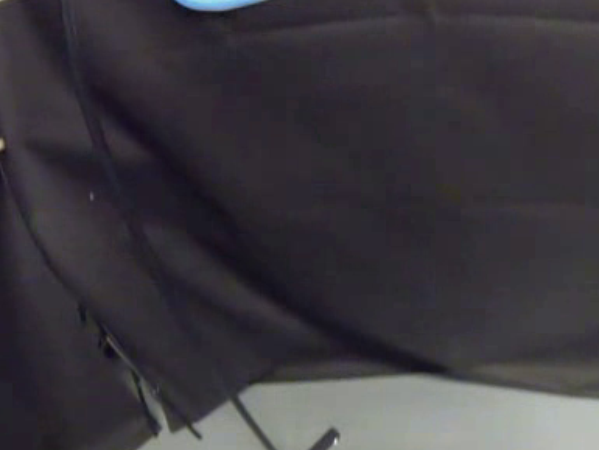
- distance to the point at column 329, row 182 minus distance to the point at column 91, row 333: -30 centimetres.
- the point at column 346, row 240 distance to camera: 90 centimetres.
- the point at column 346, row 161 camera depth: 81 centimetres.
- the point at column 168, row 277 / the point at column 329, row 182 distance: 45 centimetres.
